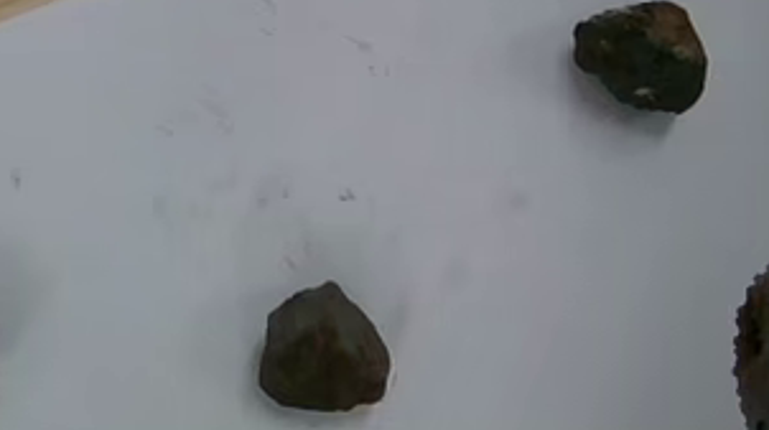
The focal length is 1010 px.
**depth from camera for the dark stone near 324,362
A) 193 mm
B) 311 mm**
A)

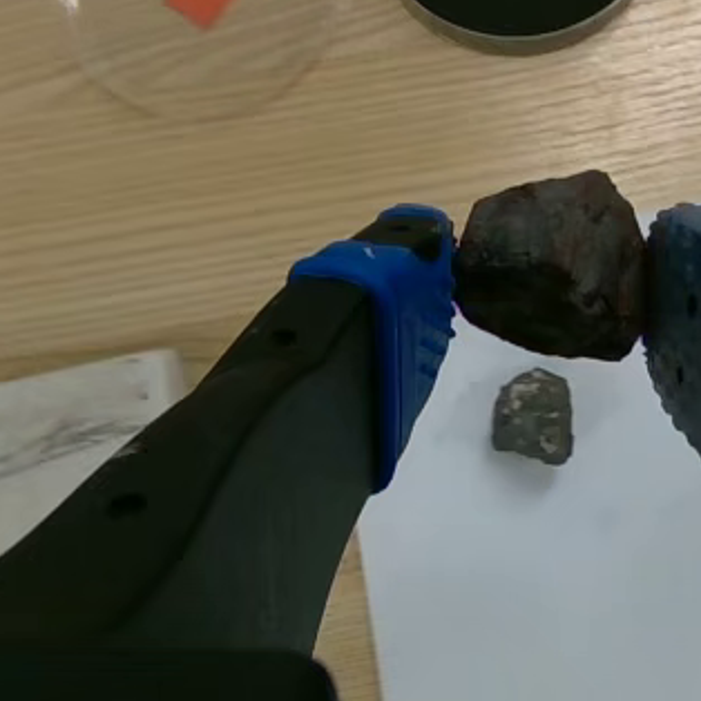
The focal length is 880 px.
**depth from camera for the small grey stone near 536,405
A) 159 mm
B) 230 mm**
B)

